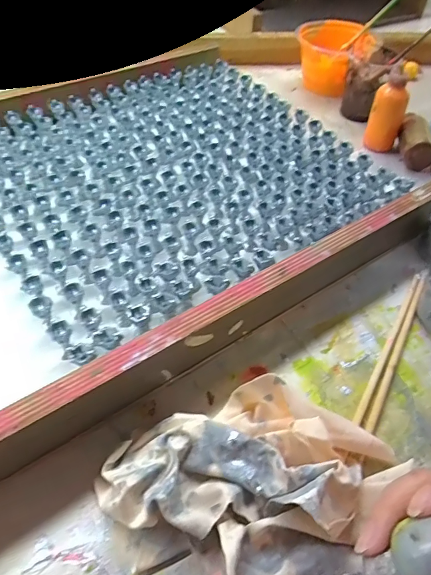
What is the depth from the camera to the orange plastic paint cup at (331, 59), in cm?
59.2
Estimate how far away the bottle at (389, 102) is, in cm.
48.1
